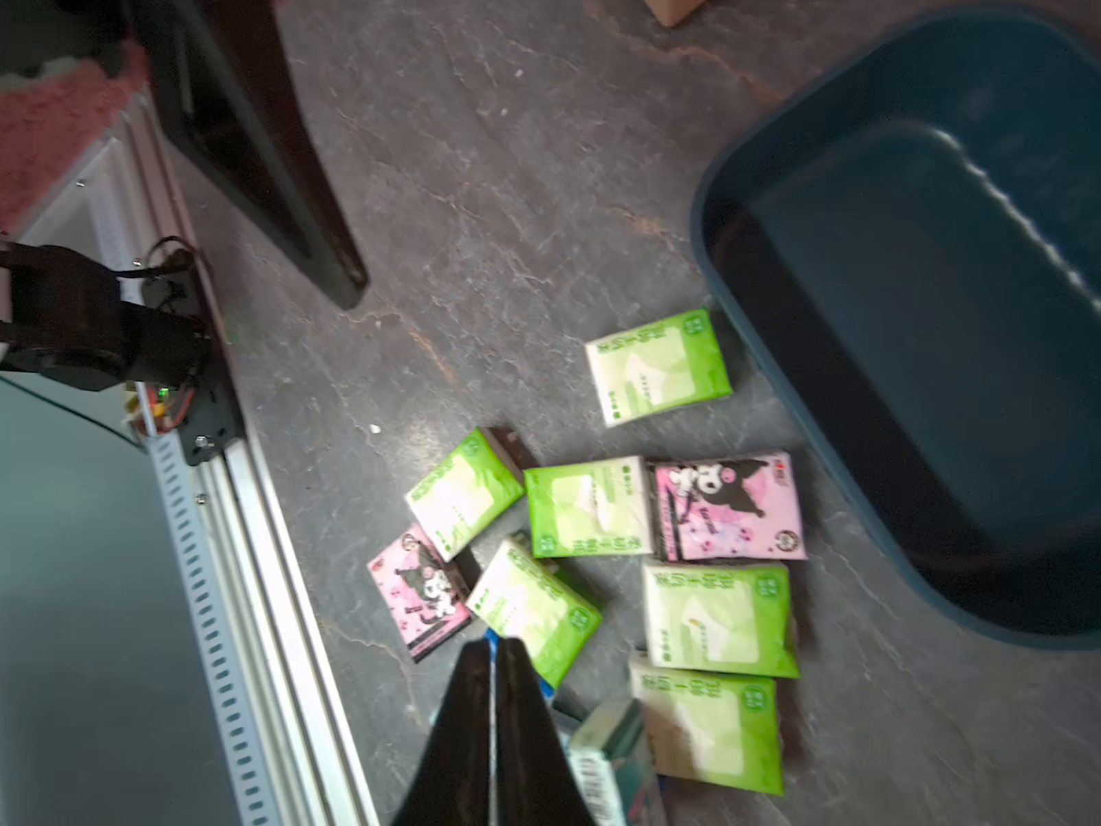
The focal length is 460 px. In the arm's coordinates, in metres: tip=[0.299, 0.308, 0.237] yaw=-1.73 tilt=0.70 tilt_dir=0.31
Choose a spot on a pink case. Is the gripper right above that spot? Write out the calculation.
Pink case: at (726, 500)
Spot straight below the gripper: (489, 668)
Offset right in the picture ≈ 0.066 m
Offset up in the picture ≈ 0.026 m
Picture right, in the arm's axes = (cos(yaw), sin(yaw)) = (cos(-1.73), sin(-1.73)) = (-0.159, -0.987)
Picture up, in the arm's axes = (-sin(yaw), cos(yaw)) = (0.987, -0.159)
Move = offset right × picture right + offset up × picture up = 0.066 × (-0.159, -0.987) + 0.026 × (0.987, -0.159) = (0.015, -0.069) m
Target = tip + move = (0.299, 0.308) + (0.015, -0.069) = (0.314, 0.239) m
Length of the move = √(0.015² + (-0.069)²) = 0.071 m
Lined up (within 0.02 m)? 0.071 ≥ 0.02, so no
